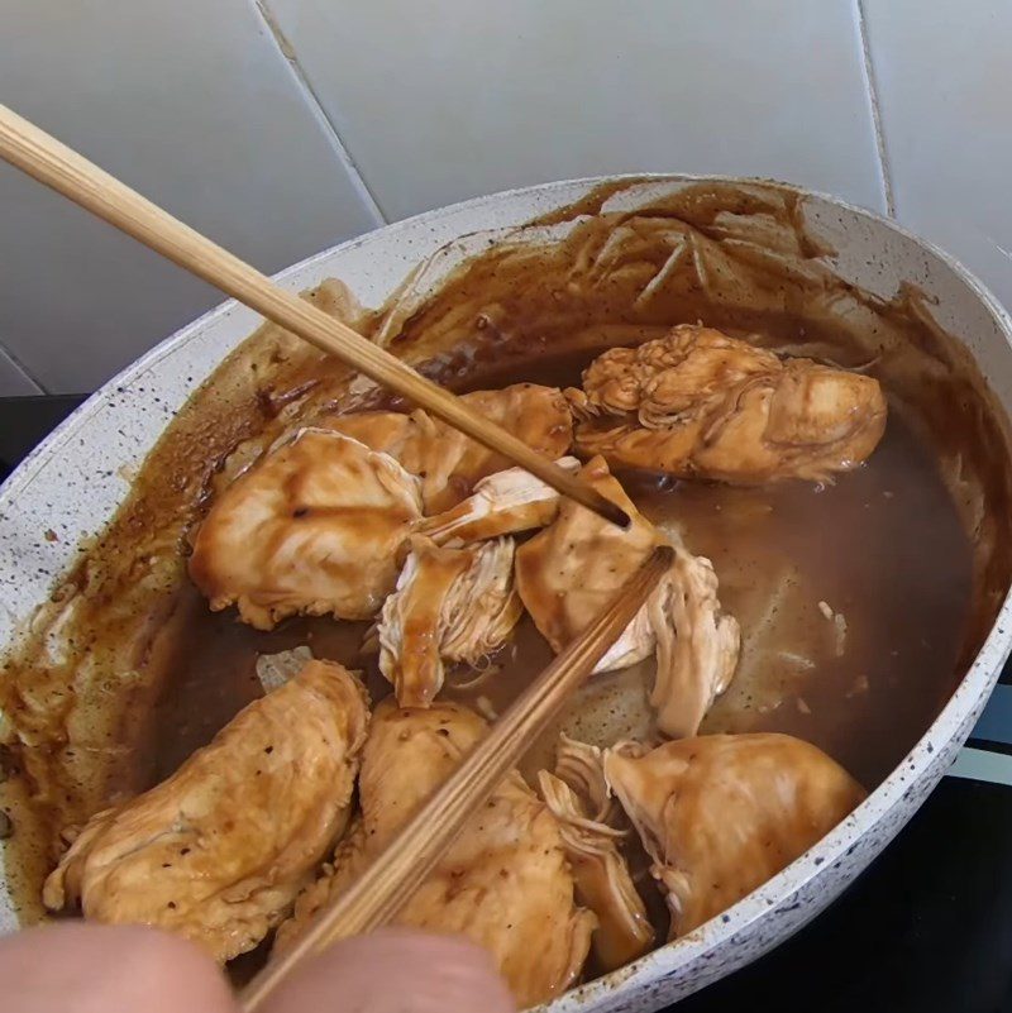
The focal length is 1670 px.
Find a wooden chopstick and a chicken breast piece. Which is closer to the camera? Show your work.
Wooden chopstick: at (464, 788), depth ≈ 38.1 cm
Chicken breast piece: at (228, 821), depth ≈ 43.3 cm
Compare the depths: 38.1 < 43.3
Closer: wooden chopstick
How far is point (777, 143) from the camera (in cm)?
49.2
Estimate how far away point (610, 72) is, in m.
0.485
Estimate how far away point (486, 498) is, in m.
0.477
